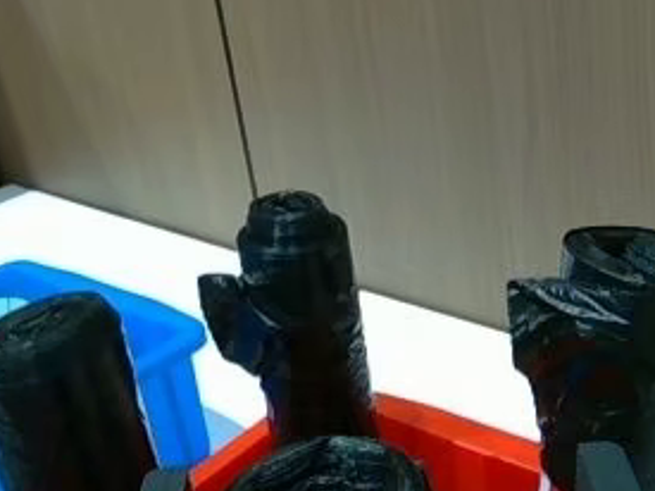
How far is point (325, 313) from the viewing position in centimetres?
31.5

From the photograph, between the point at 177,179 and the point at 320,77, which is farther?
the point at 177,179

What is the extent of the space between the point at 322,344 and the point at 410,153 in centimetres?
25.0

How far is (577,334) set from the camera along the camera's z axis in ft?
0.80

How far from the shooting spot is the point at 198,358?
0.57 m

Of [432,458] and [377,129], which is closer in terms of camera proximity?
[432,458]

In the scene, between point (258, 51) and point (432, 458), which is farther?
point (258, 51)

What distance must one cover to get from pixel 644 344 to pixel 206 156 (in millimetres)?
500

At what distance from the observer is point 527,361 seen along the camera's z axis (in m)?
0.26

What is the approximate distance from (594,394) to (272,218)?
123mm

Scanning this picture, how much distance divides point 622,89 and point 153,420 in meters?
0.27

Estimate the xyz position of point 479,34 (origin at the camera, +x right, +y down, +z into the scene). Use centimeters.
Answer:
(7.9, -10.9, 47.8)

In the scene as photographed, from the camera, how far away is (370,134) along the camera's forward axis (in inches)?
22.27

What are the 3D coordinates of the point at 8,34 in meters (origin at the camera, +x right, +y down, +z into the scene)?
(-0.286, -0.190, 0.841)

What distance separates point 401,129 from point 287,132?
10.2 centimetres

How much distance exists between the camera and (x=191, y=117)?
2.265 feet

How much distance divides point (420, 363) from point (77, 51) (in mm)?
415

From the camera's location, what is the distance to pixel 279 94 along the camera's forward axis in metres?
0.61

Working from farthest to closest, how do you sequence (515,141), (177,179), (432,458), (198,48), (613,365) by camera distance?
(177,179) > (198,48) > (515,141) > (432,458) > (613,365)

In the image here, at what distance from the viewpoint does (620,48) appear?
1.396ft

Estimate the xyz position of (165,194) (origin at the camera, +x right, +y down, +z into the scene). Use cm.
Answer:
(-12.9, -4.2, 75.8)

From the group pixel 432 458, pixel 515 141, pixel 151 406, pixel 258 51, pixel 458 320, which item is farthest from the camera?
pixel 258 51

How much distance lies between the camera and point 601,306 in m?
0.24
